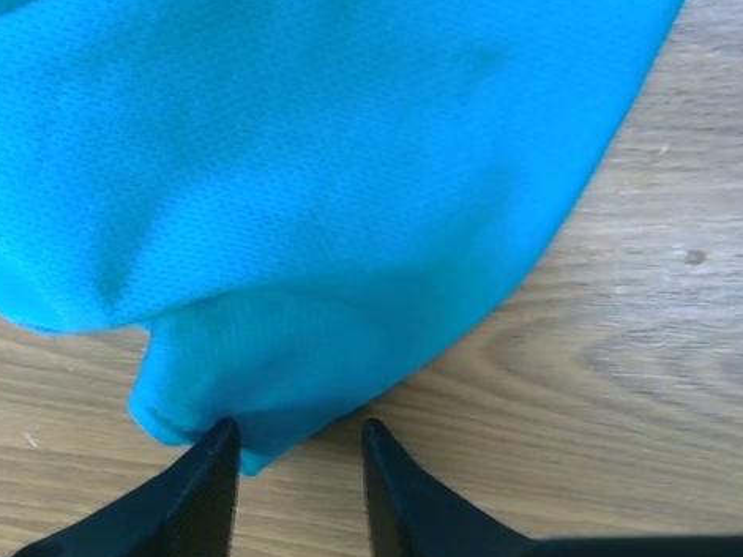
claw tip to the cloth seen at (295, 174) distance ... 6.5 centimeters.
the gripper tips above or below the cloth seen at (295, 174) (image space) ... Below.
